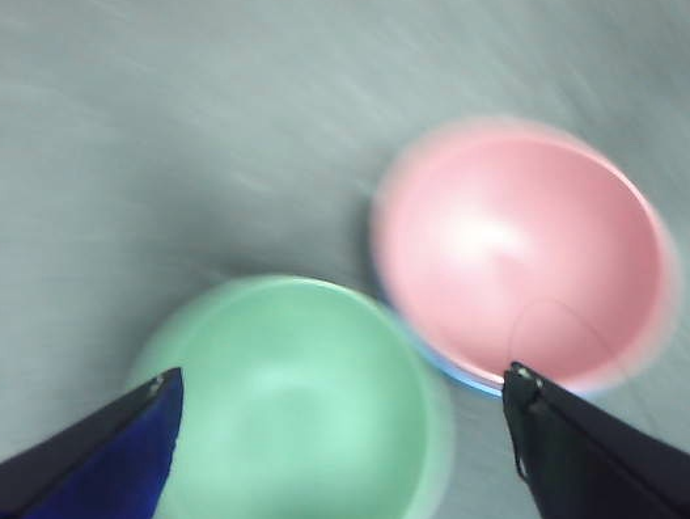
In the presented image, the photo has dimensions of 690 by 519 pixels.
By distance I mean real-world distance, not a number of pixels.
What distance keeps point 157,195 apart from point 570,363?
308mm

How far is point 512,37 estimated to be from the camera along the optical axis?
1.711 ft

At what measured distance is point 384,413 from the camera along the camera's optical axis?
349 mm

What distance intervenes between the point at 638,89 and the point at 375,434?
14.10 inches

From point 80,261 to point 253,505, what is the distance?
21.4 centimetres

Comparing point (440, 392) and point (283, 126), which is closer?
point (440, 392)

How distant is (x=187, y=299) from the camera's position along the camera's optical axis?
40.8 cm

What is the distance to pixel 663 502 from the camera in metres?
0.078

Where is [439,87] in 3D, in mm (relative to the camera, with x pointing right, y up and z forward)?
(79, 144, 498)

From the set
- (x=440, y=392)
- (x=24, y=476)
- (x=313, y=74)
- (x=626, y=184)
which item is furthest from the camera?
(x=313, y=74)

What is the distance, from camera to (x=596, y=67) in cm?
50.4

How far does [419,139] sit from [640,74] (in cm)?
19.8

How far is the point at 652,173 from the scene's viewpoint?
0.454 m

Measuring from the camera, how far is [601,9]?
535mm

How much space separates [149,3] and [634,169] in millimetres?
435

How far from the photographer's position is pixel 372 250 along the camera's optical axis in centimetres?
42.8

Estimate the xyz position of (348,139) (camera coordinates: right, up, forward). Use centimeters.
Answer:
(0.3, 9.5, 47.3)

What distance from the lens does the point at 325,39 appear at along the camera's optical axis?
0.521m

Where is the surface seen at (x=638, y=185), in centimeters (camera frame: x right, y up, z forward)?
(22.0, 5.6, 44.9)

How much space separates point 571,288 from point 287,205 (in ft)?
0.678

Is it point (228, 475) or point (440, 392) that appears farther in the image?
point (440, 392)

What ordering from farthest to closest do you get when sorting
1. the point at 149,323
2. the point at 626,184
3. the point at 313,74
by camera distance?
the point at 313,74
the point at 149,323
the point at 626,184

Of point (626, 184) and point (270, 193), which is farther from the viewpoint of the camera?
point (270, 193)
